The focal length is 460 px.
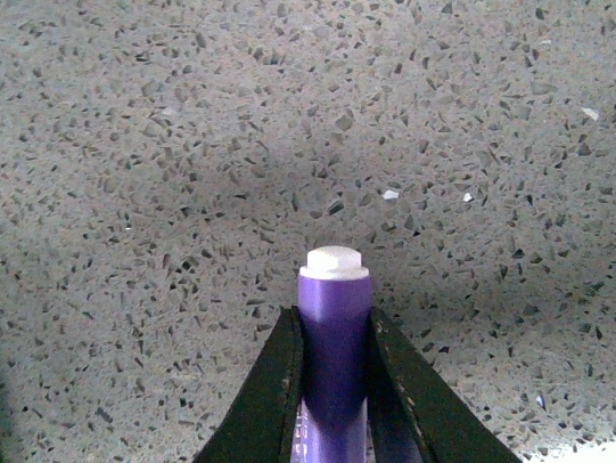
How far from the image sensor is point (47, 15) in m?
0.11

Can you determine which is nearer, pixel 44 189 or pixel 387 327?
pixel 387 327

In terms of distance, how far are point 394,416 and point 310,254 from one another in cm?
3.8

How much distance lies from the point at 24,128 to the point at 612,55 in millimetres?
143

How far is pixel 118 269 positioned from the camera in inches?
4.43

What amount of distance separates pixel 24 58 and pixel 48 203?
0.124 ft

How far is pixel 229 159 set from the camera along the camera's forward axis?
110mm

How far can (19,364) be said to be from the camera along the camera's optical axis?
0.375 ft

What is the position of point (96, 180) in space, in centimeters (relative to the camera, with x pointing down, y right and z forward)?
(-1.3, -5.4, 11.2)

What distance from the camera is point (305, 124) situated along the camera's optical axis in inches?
4.30

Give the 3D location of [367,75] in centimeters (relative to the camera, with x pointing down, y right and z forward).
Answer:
(-3.7, 1.4, 10.8)

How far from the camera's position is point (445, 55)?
0.352ft

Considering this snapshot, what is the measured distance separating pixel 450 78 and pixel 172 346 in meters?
0.09

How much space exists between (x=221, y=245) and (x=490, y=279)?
0.06m

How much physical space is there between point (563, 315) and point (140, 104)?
113mm

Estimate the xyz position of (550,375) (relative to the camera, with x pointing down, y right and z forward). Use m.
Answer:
(0.034, 0.057, 0.108)

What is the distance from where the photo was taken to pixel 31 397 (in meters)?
0.11

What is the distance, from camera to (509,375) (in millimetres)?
108

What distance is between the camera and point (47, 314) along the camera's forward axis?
0.11m

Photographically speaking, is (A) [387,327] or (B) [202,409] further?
(B) [202,409]
